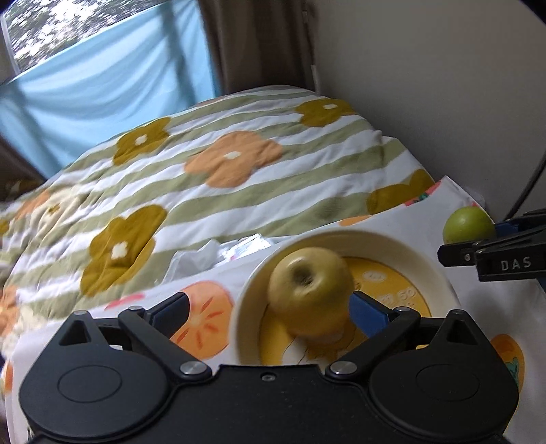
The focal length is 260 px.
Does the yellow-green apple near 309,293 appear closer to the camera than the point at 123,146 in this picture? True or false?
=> True
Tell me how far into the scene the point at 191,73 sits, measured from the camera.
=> 45.2 inches or so.
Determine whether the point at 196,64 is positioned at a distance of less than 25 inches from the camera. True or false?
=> False
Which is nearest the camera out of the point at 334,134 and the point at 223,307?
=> Should be the point at 223,307.
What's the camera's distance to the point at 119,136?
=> It's roughly 37.5 inches from the lens.
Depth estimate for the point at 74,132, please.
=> Estimated at 40.8 inches.
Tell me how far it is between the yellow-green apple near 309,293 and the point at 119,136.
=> About 45.8 inches.
